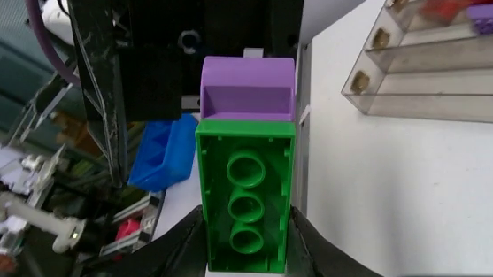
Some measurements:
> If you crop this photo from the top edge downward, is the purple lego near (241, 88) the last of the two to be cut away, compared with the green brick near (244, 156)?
no
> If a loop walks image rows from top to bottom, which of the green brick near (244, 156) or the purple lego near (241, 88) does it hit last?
the green brick
